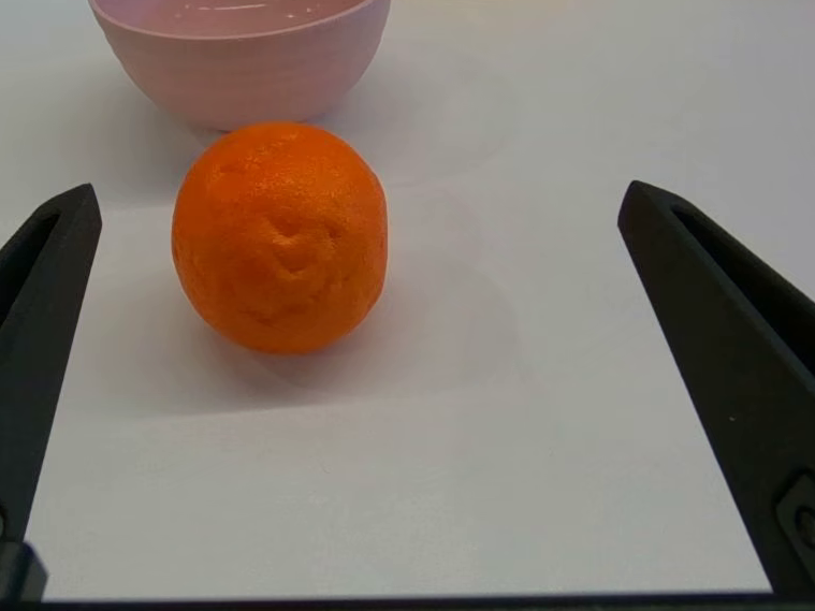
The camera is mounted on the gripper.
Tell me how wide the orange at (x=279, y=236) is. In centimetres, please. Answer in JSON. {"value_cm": 7.0}
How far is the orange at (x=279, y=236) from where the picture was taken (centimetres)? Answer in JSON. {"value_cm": 20.8}
